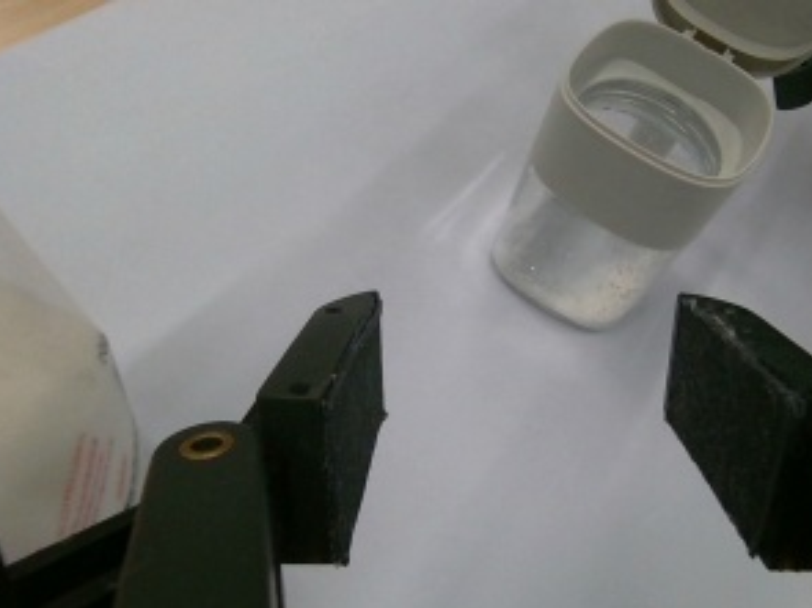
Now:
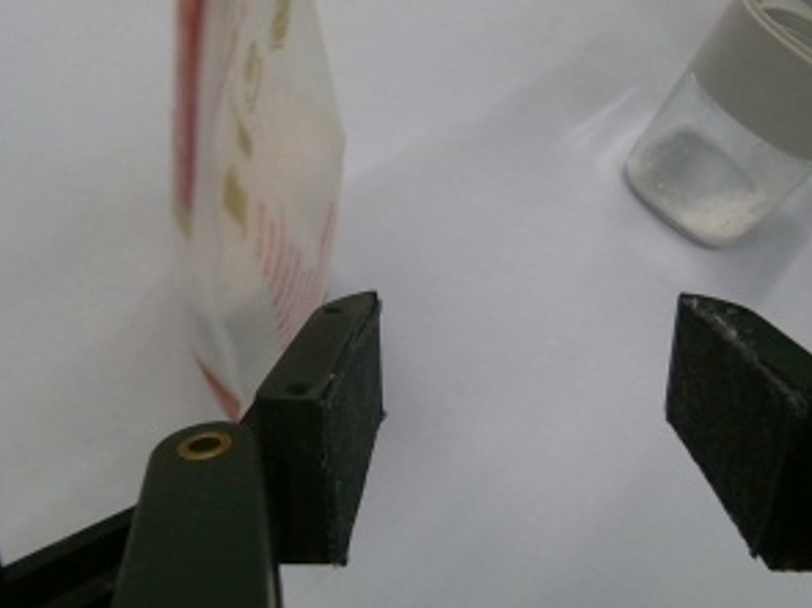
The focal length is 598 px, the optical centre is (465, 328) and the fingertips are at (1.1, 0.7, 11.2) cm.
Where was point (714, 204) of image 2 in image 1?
[586, 292]
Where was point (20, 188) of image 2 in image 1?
out of view
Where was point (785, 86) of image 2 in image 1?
[624, 183]
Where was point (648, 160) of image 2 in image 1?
[515, 244]
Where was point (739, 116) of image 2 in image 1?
[589, 214]
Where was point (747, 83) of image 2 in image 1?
[588, 182]
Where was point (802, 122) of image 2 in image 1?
[650, 216]
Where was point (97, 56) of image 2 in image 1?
out of view
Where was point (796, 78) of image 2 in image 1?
[633, 175]
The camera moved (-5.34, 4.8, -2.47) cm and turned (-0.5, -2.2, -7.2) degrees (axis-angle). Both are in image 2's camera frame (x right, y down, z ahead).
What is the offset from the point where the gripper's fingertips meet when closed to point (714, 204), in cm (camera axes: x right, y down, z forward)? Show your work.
In image 1: (586, 292)
Lens distortion: small
Corrected for the turn = (586, 292) rotated by (0.5, 2.2, 7.2) degrees = (614, 303)
Parallax in x = 614 - 714 = -100 px
Pixels from centre = 614 - 465 = 149 px
Depth = (focal length * move right - pixels from centre * move ahead) / parallax = (598 * (-5.34) - 149 * (-2.47)) / (-100) = (-3193.32 - (-368.03)) / (-100) = -2825.29 / (-100) = 28.3 cm
Right of the camera = (x - centre x) * depth / focal length = (714 - 465) * 28.3 / 598 = 11.8 cm
Down from the camera = (y - centre y) * depth / focal length = (204 - 328) * 28.3 / 598 = -5.9 cm
From the fingertips = (right, down, depth) - fingertips = (11.8, -5.9, 28.3) - (1.1, 0.7, 11.2) = (10.7, -6.6, 17.1) cm
Would closing now pinch that exact spot? no
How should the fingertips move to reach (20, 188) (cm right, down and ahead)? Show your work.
In image 1: out of view, so can't triangulate
Estimated depth ~ 22.6 cm
Right of the camera ~ -17.0 cm
Down from the camera ~ -5.4 cm
From the fingertips = (right, down, depth) - fingertips = (-17.0, -5.4, 22.6) - (1.1, 0.7, 11.2) = (-18.1, -6.1, 11.4) cm
Would closing now pinch that exact spot? no
